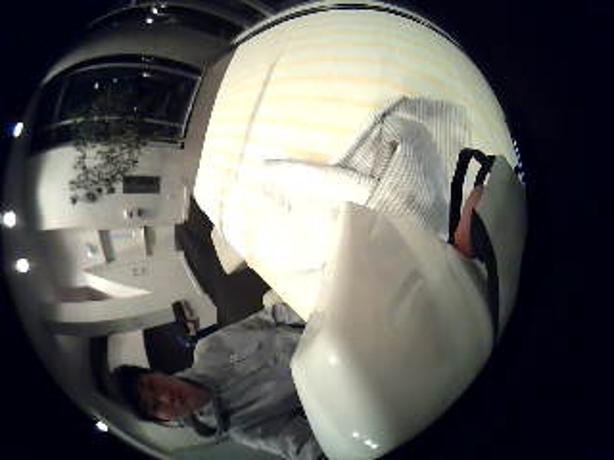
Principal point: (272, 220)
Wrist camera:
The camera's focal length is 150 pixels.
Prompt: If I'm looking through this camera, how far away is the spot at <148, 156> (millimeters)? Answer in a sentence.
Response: In this image, the depth of the spot at <148, 156> is roughly 1988 mm.

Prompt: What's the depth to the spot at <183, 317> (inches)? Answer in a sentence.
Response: Measured from the camera, the spot at <183, 317> is 80.1 in away.

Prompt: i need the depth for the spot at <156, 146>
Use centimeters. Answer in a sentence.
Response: The spot at <156, 146> is at a depth of 200.7 cm.

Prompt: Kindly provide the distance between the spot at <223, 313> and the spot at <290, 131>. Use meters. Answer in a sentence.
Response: A string stretched from the spot at <223, 313> to the spot at <290, 131> would measure 2.776 m.

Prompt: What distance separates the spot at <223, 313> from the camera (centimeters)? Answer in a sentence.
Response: The distance between the lens and the spot at <223, 313> is 221.0 cm.

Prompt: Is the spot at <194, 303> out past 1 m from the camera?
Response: Yes.

